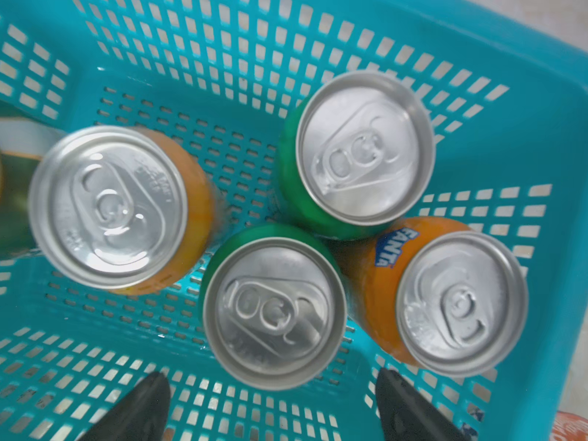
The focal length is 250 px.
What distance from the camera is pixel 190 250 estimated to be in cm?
9.5

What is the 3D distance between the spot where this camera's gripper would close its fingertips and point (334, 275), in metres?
0.042

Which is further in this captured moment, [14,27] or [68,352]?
[68,352]

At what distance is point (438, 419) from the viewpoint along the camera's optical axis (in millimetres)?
69

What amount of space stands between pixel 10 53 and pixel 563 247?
31.7 cm

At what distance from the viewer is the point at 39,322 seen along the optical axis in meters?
0.169

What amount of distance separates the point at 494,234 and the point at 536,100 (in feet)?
0.228

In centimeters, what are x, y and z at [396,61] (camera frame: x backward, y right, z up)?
(-13.4, 5.1, 7.5)

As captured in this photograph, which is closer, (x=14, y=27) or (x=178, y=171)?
(x=178, y=171)

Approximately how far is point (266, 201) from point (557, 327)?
0.586 feet

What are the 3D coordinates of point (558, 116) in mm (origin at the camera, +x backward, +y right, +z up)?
(-134, 127, 47)

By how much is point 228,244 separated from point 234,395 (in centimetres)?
14.3

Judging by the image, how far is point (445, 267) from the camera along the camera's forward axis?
0.332 feet

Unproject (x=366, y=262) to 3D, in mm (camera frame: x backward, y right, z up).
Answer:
(-122, 34, -19)

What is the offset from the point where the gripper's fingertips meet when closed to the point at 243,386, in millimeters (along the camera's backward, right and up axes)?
(-97, -33, -68)

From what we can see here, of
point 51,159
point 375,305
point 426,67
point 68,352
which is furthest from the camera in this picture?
point 68,352

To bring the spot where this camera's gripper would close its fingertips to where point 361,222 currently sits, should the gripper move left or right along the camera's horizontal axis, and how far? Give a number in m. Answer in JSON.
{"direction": "right", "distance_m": 0.033}

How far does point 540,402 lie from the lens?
12.0cm

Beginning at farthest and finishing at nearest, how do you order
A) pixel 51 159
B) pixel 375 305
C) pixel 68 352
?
pixel 68 352
pixel 375 305
pixel 51 159

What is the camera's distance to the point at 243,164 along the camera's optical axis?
0.674 feet

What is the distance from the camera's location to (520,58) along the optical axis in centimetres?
12.3

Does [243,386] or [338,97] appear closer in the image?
[338,97]

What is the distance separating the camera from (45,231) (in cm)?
7.8

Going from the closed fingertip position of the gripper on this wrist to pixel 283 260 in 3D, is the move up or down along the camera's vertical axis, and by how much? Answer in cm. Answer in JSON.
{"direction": "up", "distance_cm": 4.1}

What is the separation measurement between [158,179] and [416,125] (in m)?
0.100

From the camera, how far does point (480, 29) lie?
0.388 ft

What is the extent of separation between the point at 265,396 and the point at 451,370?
14.3 centimetres
